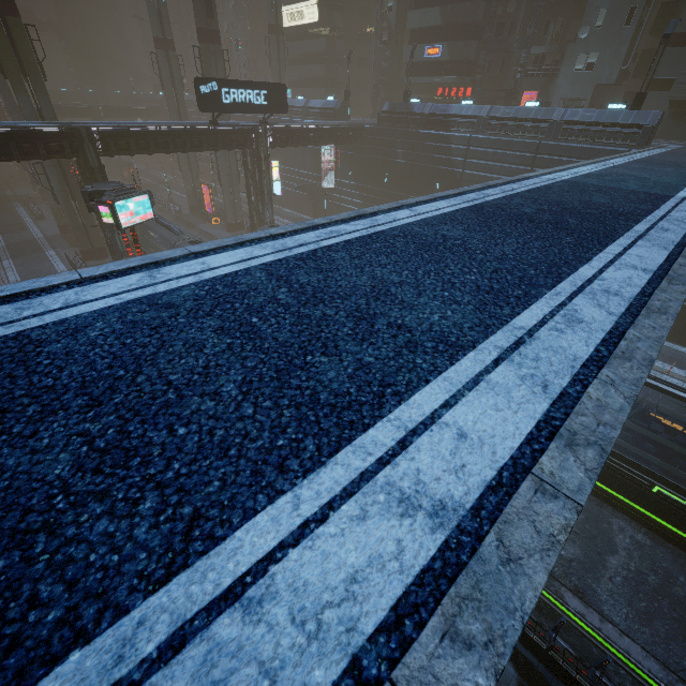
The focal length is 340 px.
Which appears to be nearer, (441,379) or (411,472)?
(411,472)

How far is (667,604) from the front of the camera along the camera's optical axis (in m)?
12.8

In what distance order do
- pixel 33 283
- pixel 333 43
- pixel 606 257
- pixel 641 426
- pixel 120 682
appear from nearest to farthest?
pixel 120 682, pixel 33 283, pixel 606 257, pixel 641 426, pixel 333 43

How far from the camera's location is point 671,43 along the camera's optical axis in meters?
29.5

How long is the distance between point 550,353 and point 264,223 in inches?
1405

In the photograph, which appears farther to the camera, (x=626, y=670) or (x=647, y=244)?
(x=626, y=670)

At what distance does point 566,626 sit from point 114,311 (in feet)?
55.3

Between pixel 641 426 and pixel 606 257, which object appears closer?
pixel 606 257

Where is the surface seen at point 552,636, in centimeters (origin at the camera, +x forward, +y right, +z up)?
(1090, 666, -931)

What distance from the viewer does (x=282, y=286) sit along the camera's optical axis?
384cm

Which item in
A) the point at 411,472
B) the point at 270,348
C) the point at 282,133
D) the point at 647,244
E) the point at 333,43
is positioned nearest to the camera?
the point at 411,472

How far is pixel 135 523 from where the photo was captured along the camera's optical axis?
1.66 meters

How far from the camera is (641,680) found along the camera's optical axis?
35.8 ft

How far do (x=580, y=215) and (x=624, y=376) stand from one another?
5.74 m

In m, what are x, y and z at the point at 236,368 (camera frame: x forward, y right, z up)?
(2.65, -0.82, -0.19)

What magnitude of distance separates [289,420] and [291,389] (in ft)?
0.97

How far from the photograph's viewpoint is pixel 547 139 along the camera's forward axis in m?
26.7

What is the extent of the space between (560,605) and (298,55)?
2843 inches

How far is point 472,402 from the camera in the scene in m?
2.43

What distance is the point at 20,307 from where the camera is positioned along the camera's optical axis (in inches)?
129

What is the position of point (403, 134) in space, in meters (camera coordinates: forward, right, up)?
(34.75, 6.14, 21.12)

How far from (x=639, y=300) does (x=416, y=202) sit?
15.4 feet

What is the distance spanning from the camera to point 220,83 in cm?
2456
